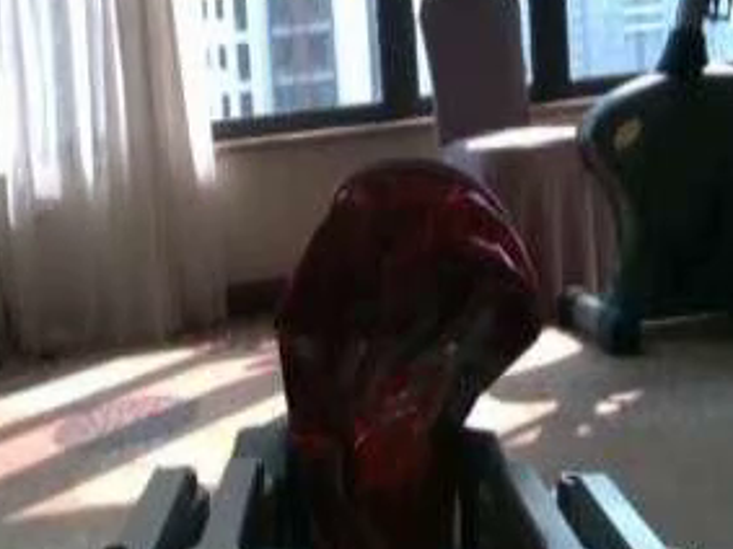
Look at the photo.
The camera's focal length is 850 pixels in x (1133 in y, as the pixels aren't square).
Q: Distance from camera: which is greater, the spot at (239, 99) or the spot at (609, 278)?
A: spot at (239, 99)
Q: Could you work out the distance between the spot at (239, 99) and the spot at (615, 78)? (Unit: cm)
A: 142
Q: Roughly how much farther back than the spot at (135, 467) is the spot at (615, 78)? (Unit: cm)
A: 133
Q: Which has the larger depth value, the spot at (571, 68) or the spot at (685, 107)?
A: spot at (571, 68)
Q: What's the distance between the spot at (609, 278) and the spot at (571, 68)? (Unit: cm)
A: 93
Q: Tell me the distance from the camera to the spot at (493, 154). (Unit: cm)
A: 257
